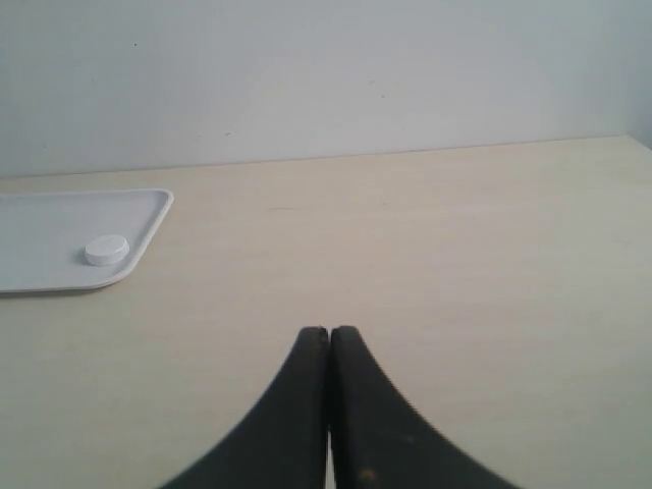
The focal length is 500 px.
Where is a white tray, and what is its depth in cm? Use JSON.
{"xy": [62, 219], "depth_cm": 58.8}
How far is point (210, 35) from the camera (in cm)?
61.8
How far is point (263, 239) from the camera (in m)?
0.534
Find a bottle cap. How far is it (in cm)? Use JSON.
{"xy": [106, 250], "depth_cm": 51.5}
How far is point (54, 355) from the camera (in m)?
0.401
